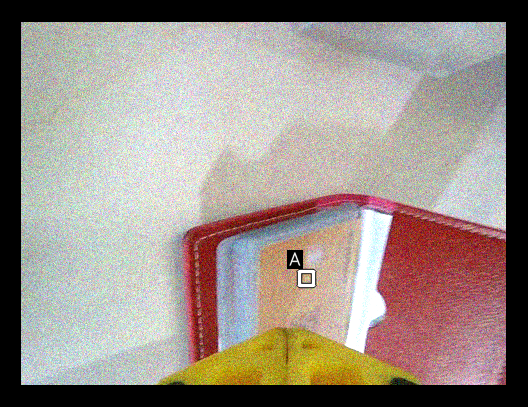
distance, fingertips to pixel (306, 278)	0.03 meters
